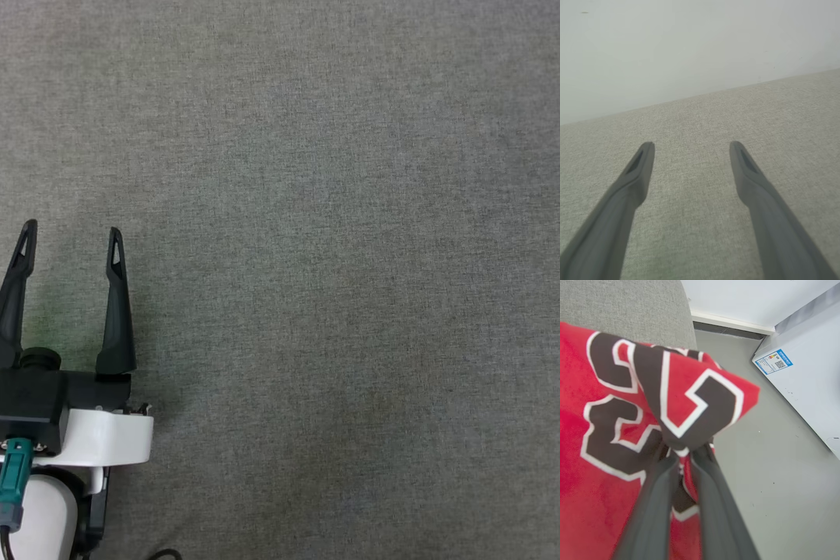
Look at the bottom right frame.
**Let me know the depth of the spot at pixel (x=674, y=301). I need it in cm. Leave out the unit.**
23.6

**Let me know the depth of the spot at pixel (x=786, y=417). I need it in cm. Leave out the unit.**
79.7

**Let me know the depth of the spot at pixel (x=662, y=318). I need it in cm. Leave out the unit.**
21.8

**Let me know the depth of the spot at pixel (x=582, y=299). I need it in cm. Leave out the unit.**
17.0

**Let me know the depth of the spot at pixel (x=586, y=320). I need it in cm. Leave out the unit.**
16.8

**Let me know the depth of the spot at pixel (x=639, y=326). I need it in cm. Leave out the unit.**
19.8

